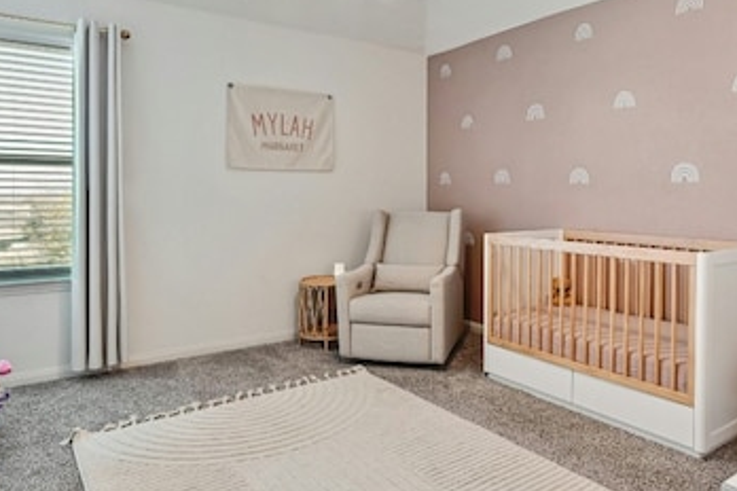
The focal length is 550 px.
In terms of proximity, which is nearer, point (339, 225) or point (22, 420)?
point (22, 420)

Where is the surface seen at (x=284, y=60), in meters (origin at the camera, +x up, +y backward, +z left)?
(1.33, -3.86, 0.58)

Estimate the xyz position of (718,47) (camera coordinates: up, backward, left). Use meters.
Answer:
(0.98, -2.48, -1.73)

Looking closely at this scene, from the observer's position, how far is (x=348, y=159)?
4.20 m

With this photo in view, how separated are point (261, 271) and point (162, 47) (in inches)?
62.9

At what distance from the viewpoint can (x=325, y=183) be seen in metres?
4.13

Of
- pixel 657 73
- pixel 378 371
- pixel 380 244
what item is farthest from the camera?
pixel 380 244

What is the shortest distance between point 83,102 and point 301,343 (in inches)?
79.7

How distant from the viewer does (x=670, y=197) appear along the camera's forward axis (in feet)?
9.14

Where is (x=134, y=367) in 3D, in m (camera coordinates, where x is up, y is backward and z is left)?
(-0.70, -3.53, 1.37)

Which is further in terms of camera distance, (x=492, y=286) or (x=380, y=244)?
(x=380, y=244)

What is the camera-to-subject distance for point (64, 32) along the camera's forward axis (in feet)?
10.5

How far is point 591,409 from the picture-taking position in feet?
8.64

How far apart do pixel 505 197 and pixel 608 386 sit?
5.33ft

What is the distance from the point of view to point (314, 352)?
3785 millimetres

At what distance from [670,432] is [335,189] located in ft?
8.81

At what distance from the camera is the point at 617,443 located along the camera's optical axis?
2377 millimetres

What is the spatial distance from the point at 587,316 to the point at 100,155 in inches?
113

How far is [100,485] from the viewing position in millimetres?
2222

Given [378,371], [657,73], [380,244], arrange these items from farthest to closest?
[380,244], [378,371], [657,73]

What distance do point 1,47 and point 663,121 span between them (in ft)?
11.9

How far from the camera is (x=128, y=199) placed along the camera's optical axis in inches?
136

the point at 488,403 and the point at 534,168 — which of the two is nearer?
the point at 488,403
